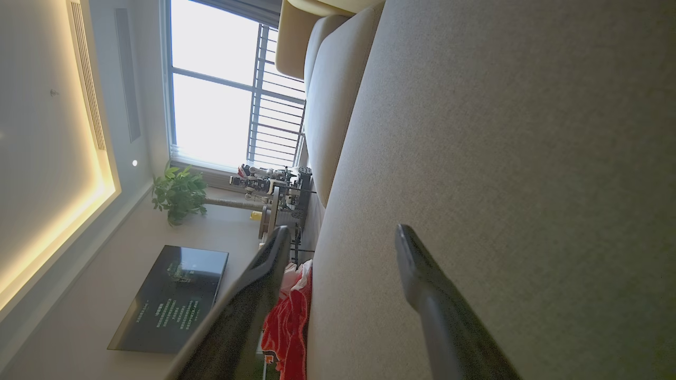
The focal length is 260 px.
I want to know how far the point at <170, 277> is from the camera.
108.9 inches
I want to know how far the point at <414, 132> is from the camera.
8.6 inches
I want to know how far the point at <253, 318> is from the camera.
2.9 inches
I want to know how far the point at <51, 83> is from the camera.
82.9 inches
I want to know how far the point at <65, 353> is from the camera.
82.5 inches
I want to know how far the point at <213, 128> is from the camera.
161.1 inches
